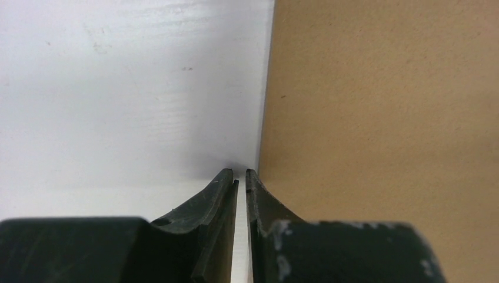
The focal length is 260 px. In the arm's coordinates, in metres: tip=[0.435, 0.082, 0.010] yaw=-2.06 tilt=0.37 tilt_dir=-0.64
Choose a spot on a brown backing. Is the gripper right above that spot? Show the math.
Brown backing: at (380, 138)
Spot straight below the gripper: (239, 173)
Gap right in the picture ≈ 0.079 m
Gap up in the picture ≈ 0.022 m
Picture right, in the arm's axes = (cos(yaw), sin(yaw)) = (cos(-2.06), sin(-2.06)) = (-0.470, -0.883)
Picture up, in the arm's axes = (-sin(yaw), cos(yaw)) = (0.883, -0.470)
Move = gap right * picture right + gap up * picture up = 0.079 * (-0.470, -0.883) + 0.022 * (0.883, -0.470) = (-0.018, -0.080) m
New position = tip + move = (0.435, 0.082) + (-0.018, -0.080) = (0.417, 0.002) m
Distance to move = sqrt((-0.018)^2 + (-0.080)^2) = 0.082 m
Lined up (within 0.02 m)? 0.082 >= 0.02, so no
